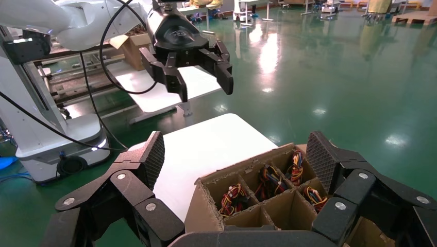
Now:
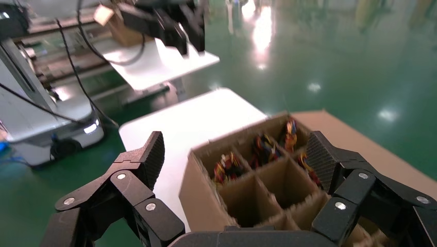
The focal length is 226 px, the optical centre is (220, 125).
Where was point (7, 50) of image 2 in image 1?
[27, 70]
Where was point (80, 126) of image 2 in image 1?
[88, 144]
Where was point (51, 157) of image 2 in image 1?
[57, 174]
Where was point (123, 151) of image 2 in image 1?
hidden
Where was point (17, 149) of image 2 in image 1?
[25, 165]
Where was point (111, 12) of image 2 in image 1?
[125, 37]
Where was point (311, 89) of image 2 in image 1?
[316, 113]
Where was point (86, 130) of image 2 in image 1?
[93, 148]
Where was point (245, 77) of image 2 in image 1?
[251, 101]
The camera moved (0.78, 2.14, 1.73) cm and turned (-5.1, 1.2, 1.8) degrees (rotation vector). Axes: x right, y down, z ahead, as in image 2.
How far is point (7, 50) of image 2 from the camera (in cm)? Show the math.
Match in image 1: (27, 70)
Lens distortion: small
Corrected for the turn = (27, 70) rotated by (5.1, -1.2, -1.8) degrees = (12, 53)
Shift in x = 12 - 7 = 5 px, too small to triangulate
Depth: about 132.5 cm
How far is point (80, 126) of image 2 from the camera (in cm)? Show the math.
Match in image 1: (88, 144)
Lens distortion: small
Corrected for the turn = (88, 144) rotated by (5.1, -1.2, -1.8) degrees = (83, 128)
Shift in x = 83 - 80 = 3 px, too small to triangulate
Depth: about 169.8 cm
